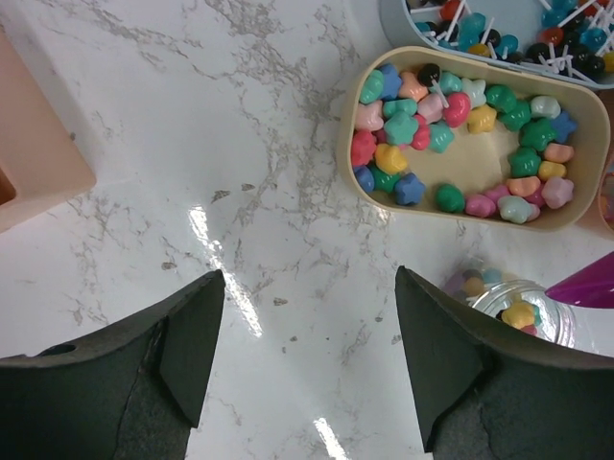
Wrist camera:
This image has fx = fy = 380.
What's the camera's distance to the spot at pixel [500, 73]?
a. 6.7 cm
b. 15.9 cm
c. 24.6 cm
d. 10.3 cm
-> c. 24.6 cm
the spot at pixel [93, 416] vs the spot at pixel [339, 219], which is further away
a. the spot at pixel [339, 219]
b. the spot at pixel [93, 416]
-> a. the spot at pixel [339, 219]
How far away does the spot at pixel [156, 290] sit from the point where this was shot?
a. 54.9 cm
b. 111.0 cm
c. 27.1 cm
-> c. 27.1 cm
Can you tell me which is farther away, the spot at pixel [542, 189] or the spot at pixel [113, 80]?
a. the spot at pixel [542, 189]
b. the spot at pixel [113, 80]
-> a. the spot at pixel [542, 189]
The spot at pixel [27, 318] is how far from the camera?
a. 25.9 cm
b. 48.8 cm
c. 13.8 cm
-> a. 25.9 cm
